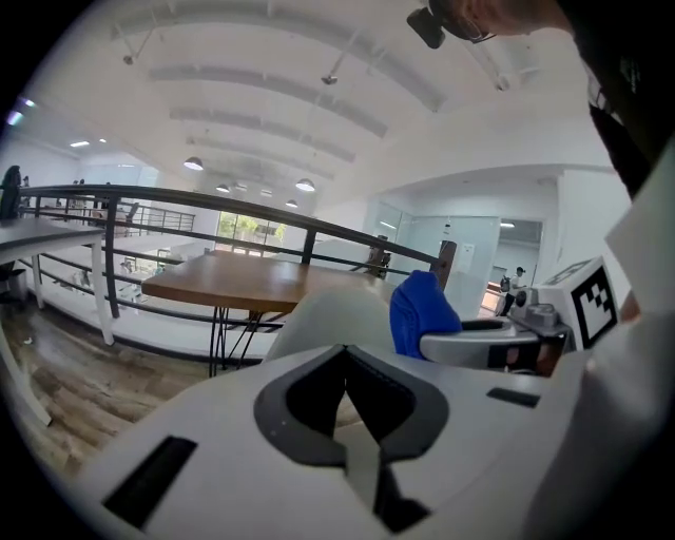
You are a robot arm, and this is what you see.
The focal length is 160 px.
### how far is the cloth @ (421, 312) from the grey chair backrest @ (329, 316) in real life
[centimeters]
24.0 cm

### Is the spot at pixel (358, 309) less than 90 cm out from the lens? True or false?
True

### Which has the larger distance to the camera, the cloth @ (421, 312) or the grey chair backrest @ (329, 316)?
The grey chair backrest

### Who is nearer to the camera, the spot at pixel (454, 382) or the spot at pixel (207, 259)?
The spot at pixel (454, 382)

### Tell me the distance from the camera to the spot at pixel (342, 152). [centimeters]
363.9 cm

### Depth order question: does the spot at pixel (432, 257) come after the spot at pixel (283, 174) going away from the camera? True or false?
False

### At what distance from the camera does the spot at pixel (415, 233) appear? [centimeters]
419.1 cm

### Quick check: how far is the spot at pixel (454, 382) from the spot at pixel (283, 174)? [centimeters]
626.5 cm

